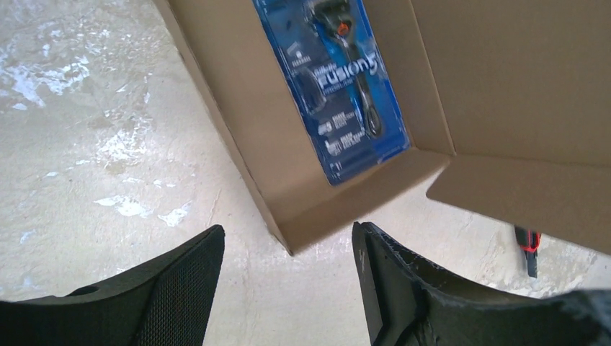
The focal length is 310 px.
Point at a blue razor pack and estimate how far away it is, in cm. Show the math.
Pixel: (317, 29)
Edge pixels: (292, 93), (380, 57)
Size in pixels = √((380 − 292)² + (93 − 57)²) = 95 px
True size ≈ 8.8 cm
Depth = focal length × true size ÷ size in pixels = 310 × 8.8 ÷ 95 = 28.7 cm
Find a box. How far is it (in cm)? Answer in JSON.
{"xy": [499, 66], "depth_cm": 20.0}
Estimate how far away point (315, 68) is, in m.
0.289
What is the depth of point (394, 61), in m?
0.288
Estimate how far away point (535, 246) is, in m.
0.401
